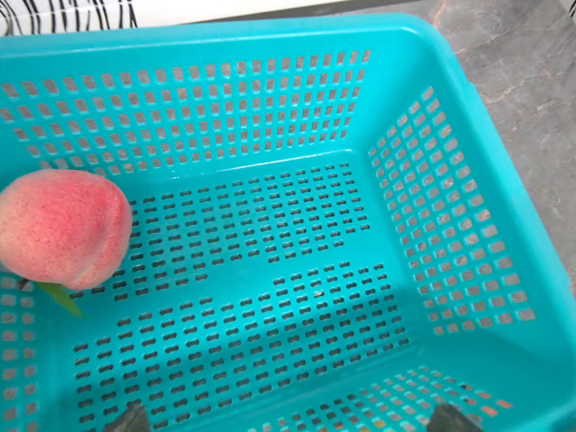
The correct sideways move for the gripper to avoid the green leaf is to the right.
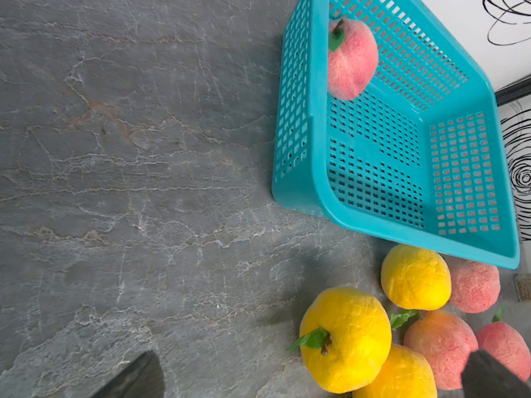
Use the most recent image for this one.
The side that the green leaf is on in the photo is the right.
